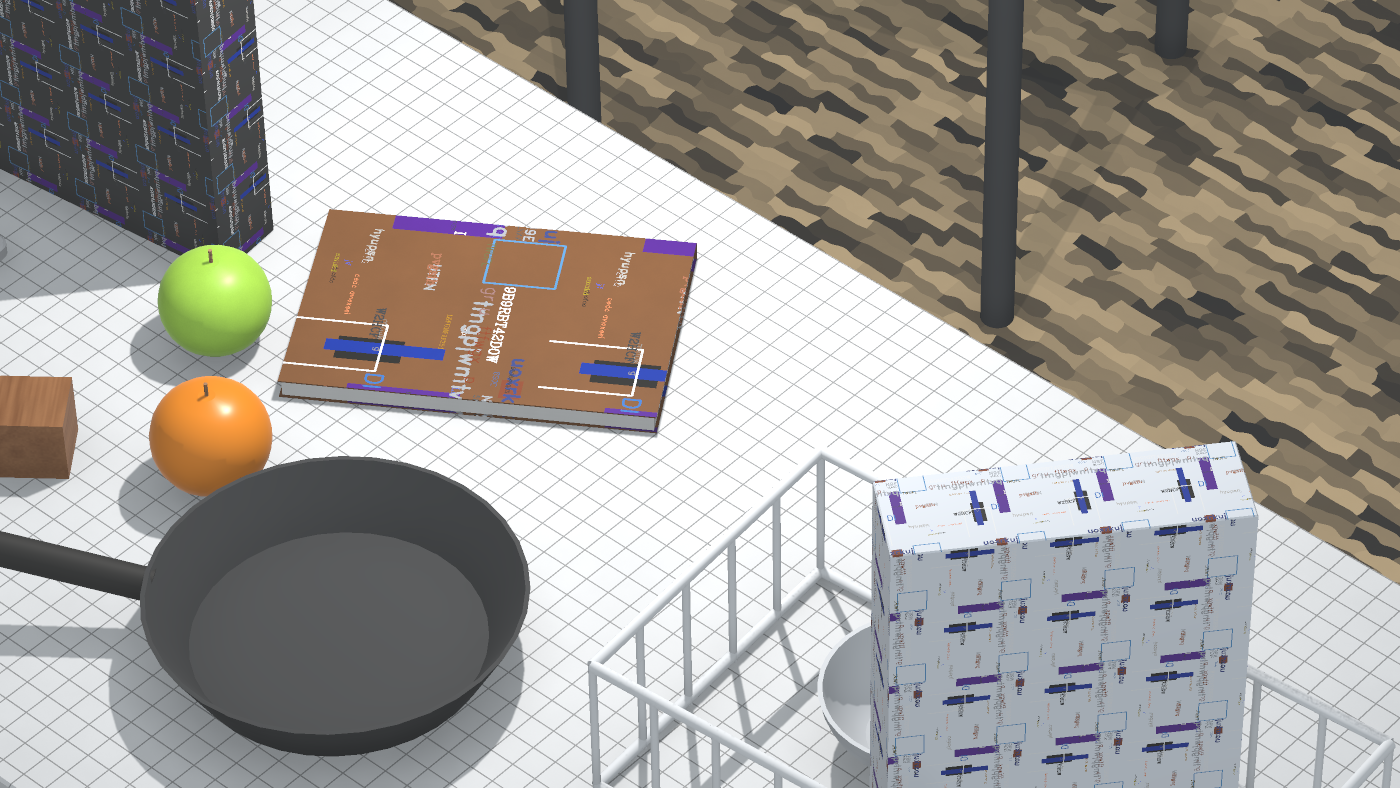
Judging by eye, the book at 490,321 is 3.73 meters from the camera.
Between the spot at 1211,190 and the pan at 321,600, the one that comes first in depth is the pan at 321,600.
For the spot at 434,125 versus the spot at 1313,529, closer to the camera is the spot at 434,125.
For the spot at 106,157 versus the spot at 1097,576, closer to the camera is the spot at 1097,576.
